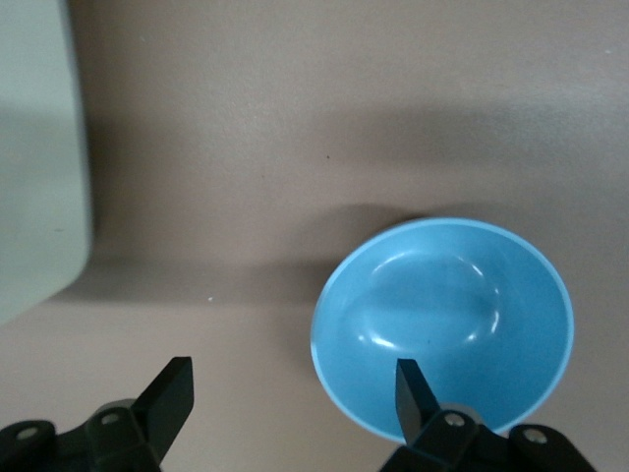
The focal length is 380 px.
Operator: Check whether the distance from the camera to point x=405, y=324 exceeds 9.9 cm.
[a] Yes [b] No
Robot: a
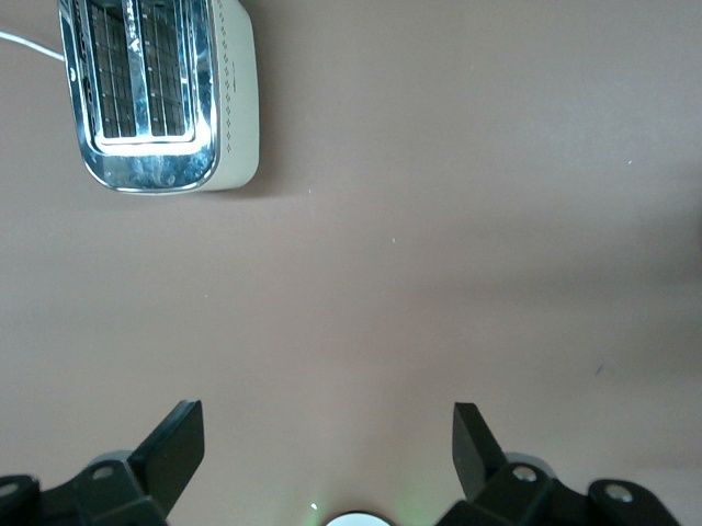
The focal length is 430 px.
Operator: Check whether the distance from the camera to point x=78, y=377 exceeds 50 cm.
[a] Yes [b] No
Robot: a
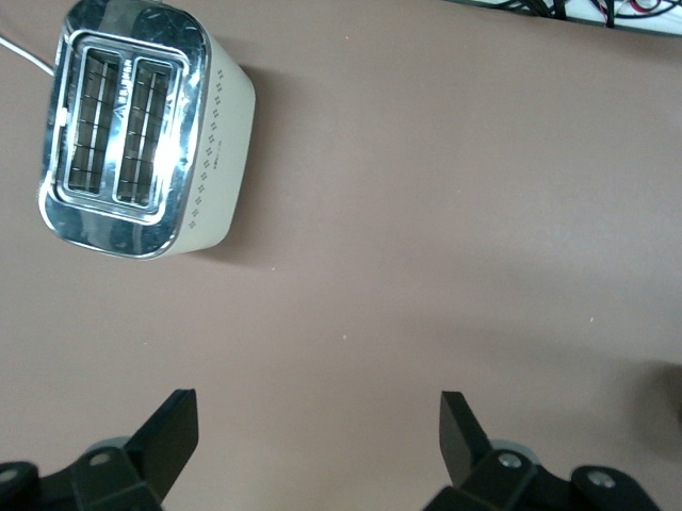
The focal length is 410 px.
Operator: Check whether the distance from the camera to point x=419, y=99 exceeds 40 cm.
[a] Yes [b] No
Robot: a
